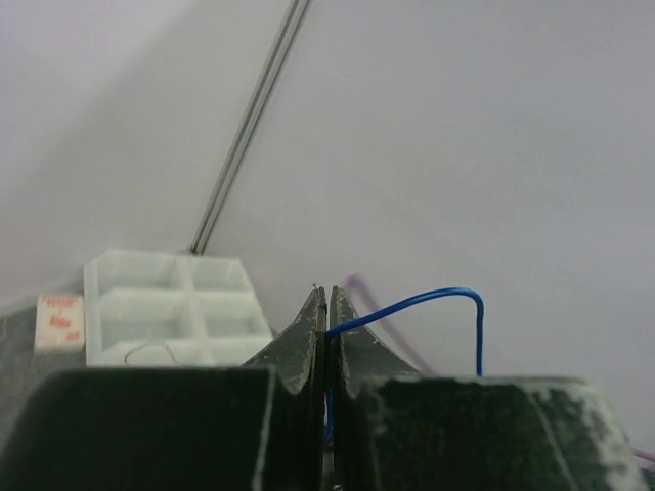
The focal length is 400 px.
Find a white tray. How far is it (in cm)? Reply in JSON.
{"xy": [160, 309], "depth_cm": 78.9}
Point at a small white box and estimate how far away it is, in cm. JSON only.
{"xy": [59, 312], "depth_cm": 69.6}
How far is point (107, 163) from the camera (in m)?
0.69
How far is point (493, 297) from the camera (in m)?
0.75
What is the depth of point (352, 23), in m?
0.75
